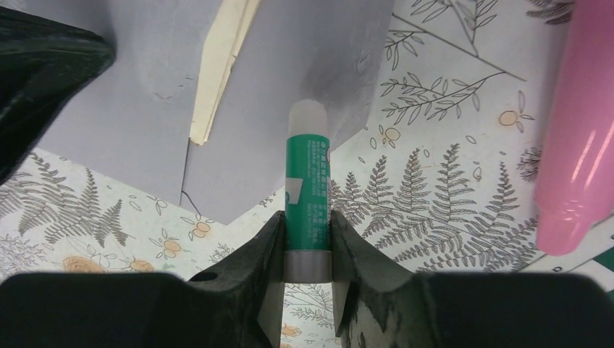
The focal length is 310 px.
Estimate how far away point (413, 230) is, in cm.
20.1
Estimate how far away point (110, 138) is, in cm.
18.5
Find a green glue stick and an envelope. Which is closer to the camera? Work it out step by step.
Green glue stick: pixel (308, 174), depth ≈ 12.8 cm
Envelope: pixel (137, 109), depth ≈ 17.2 cm
Compare the depths: 12.8 < 17.2
Answer: green glue stick
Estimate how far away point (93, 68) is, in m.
0.144
